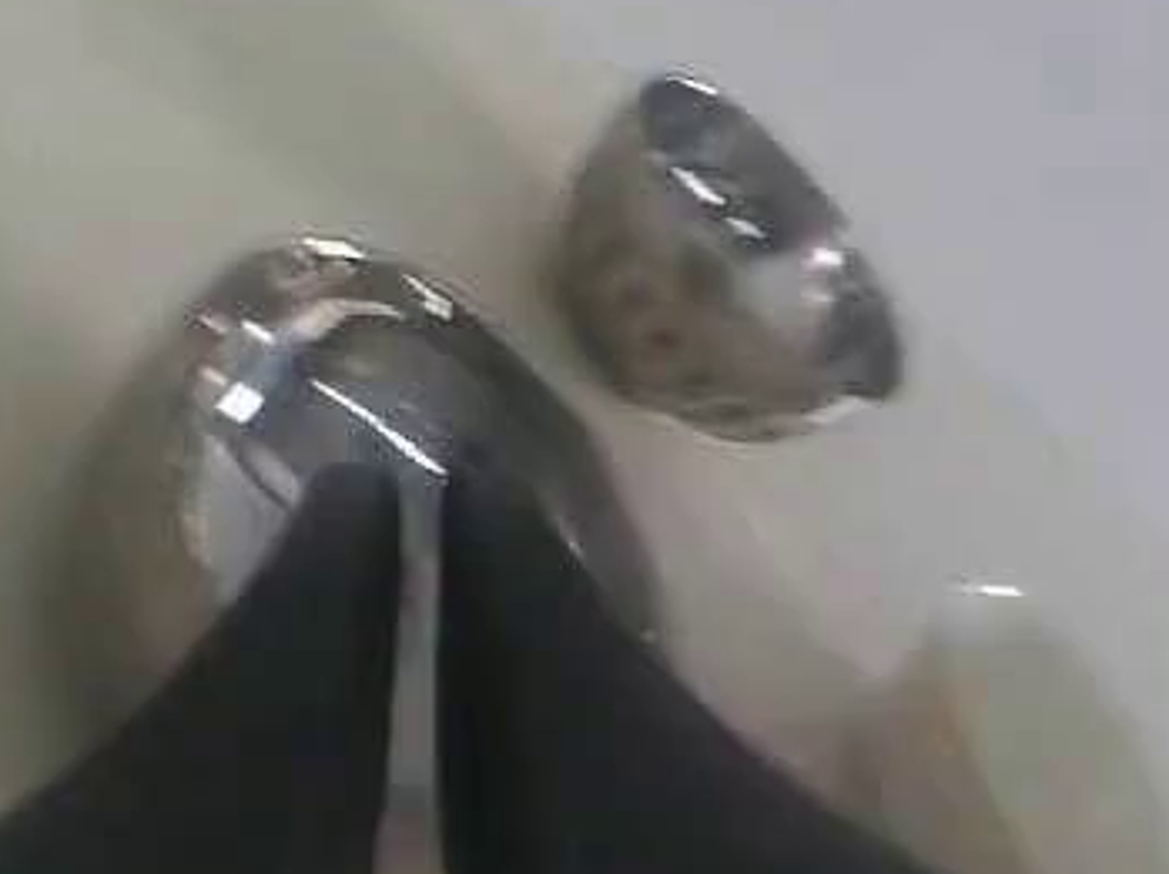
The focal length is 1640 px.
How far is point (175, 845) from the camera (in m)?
0.065
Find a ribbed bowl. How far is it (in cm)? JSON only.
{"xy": [721, 286], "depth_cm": 51.2}
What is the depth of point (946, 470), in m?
0.699
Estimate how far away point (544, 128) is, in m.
0.626
